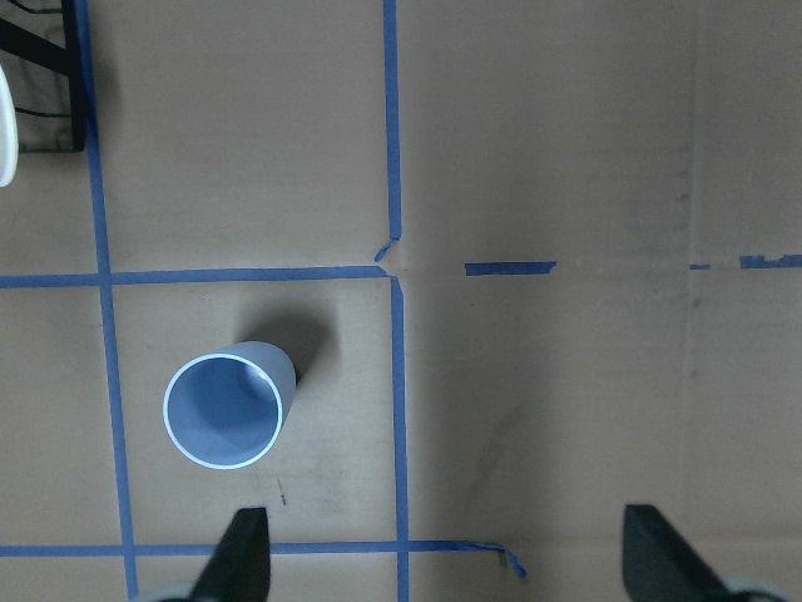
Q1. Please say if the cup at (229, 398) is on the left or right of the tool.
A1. Left

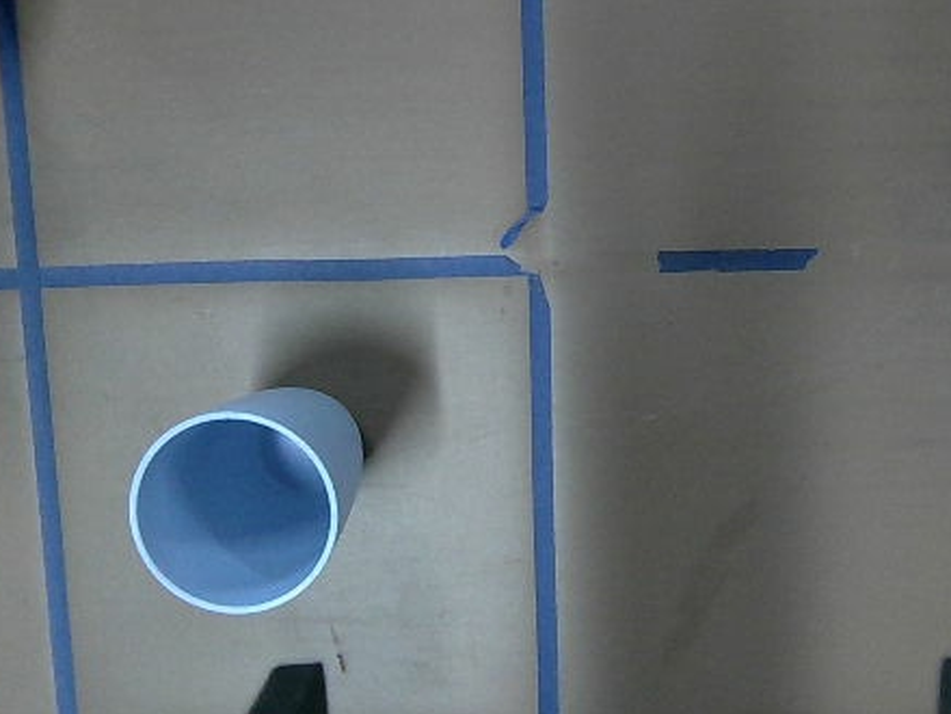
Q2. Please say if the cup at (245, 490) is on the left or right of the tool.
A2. Left

